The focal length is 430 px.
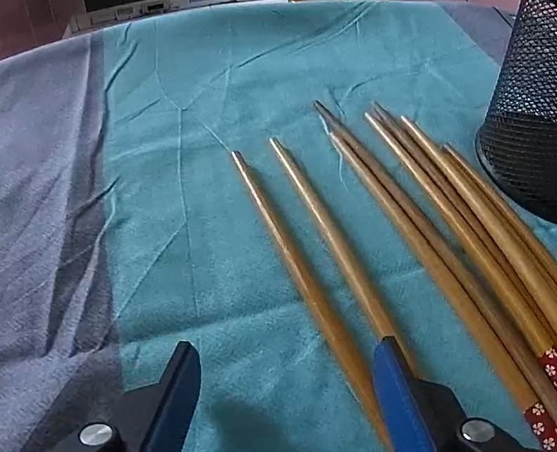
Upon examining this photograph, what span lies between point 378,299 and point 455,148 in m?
0.100

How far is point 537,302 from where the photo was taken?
0.451 feet

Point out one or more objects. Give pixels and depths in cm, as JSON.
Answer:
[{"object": "teal-and-grey tablecloth", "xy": [0, 208], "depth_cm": 17.1}]

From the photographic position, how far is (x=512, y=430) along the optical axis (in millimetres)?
111

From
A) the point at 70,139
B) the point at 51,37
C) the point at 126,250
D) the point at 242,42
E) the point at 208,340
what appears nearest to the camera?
the point at 208,340

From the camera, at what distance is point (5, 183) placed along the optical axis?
0.593 ft

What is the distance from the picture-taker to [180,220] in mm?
167

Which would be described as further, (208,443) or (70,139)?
(70,139)

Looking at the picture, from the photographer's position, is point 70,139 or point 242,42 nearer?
point 70,139

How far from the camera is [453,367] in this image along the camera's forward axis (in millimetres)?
127

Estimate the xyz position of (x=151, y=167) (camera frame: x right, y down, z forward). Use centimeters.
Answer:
(-5.7, -2.6, 18.7)

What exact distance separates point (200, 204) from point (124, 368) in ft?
0.239

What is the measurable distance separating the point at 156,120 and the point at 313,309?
0.423 ft

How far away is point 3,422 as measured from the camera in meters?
0.110

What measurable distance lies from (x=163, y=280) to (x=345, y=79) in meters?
0.156

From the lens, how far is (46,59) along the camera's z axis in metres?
0.244

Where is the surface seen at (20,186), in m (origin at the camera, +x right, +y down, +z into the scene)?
(-0.122, -0.020, 0.179)

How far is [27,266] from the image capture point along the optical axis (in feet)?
0.495
